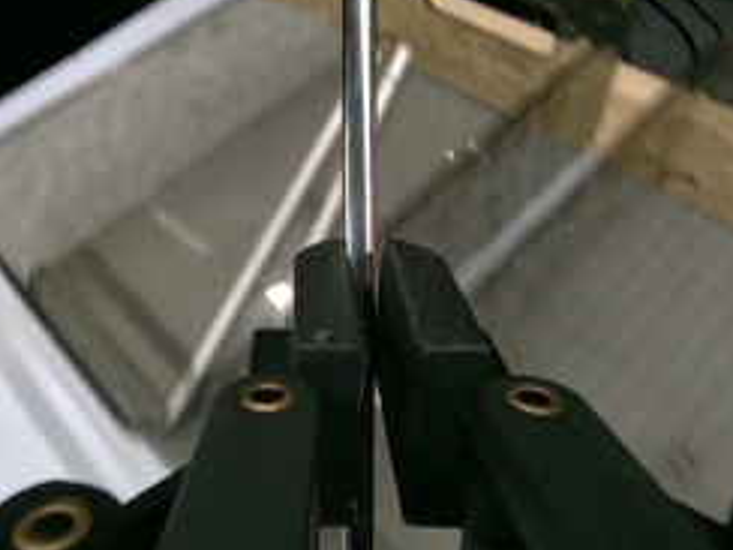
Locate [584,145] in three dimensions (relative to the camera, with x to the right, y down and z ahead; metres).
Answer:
(0.105, -0.063, 0.328)

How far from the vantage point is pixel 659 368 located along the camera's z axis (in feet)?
0.88

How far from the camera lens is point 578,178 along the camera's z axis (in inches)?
12.76

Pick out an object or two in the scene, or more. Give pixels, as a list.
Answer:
- thin metal chopstick (358, 64)

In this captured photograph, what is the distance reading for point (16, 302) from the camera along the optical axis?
11.73 inches

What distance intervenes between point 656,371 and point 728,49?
0.13 m

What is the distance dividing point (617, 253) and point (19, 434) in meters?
0.27

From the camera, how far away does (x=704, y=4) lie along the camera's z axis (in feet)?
4.85

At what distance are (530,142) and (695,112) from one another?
8.1 cm

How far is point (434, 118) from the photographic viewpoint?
0.35 m

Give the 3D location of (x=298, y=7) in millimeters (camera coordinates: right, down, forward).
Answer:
(-36, -142, 339)

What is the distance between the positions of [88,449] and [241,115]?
189 millimetres

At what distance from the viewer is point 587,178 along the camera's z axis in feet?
1.06

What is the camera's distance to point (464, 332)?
0.253 ft

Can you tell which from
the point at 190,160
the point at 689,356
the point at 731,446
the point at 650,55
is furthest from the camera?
the point at 650,55

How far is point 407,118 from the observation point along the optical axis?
353 mm

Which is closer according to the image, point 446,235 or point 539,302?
point 446,235

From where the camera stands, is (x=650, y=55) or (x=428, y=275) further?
(x=650, y=55)
